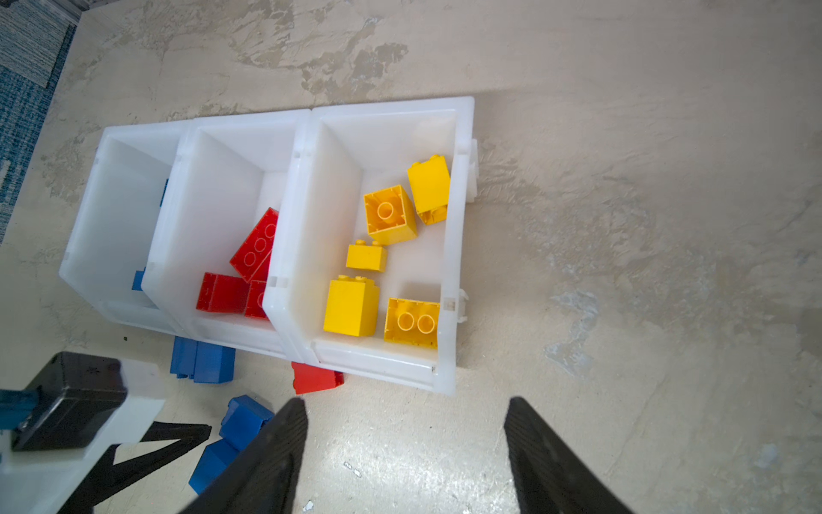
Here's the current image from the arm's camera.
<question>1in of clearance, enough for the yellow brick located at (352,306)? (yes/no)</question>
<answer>No</answer>
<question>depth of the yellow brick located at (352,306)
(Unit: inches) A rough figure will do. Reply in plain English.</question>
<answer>The camera is 9in from the yellow brick located at (352,306).</answer>
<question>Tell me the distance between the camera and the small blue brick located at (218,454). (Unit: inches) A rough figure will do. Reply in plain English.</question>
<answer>Depth: 10in.</answer>
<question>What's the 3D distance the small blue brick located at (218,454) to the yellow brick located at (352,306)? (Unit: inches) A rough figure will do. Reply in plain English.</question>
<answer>Somewhere around 7in.</answer>
